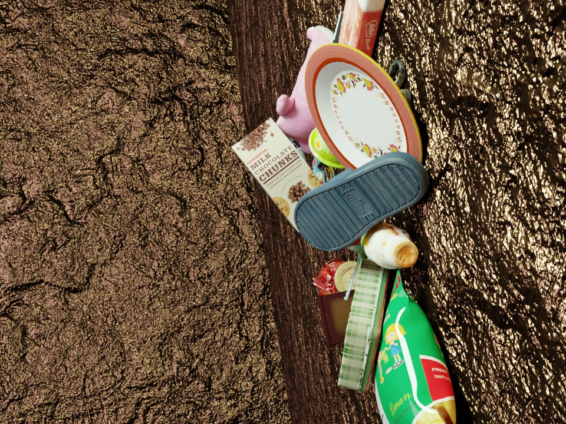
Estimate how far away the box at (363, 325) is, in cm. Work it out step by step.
Edge pixels: (374, 262), (351, 389)
True span ≈ 19.9 cm
Span in the image = √((374 - 351)² + (389 - 262)²) = 129 px
Focal length ≈ 540 px
Depth = focal length × true span / span in the image = 540 × 19.9 / 129 = 83.3 cm
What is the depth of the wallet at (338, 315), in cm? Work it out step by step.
Edge pixels: (334, 293), (334, 345)
True span ≈ 9.2 cm
Span in the image = 345 - 293 = 52 px
Depth = focal length × true span / span in the image = 540 × 9.2 / 52 = 95.5 cm
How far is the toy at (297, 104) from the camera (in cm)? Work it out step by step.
Edge pixels: (324, 26), (300, 146)
True span ≈ 23.6 cm
Span in the image = √((324 - 300)² + (146 - 26)²) = 122 px
Depth = focal length × true span / span in the image = 540 × 23.6 / 122 = 104.5 cm
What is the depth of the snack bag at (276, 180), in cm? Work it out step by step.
Edge pixels: (231, 146), (296, 228)
True span ≈ 20.7 cm
Span in the image = √((296 - 231)² + (228 - 146)²) = 105 px
Depth = focal length × true span / span in the image = 540 × 20.7 / 105 = 106.5 cm
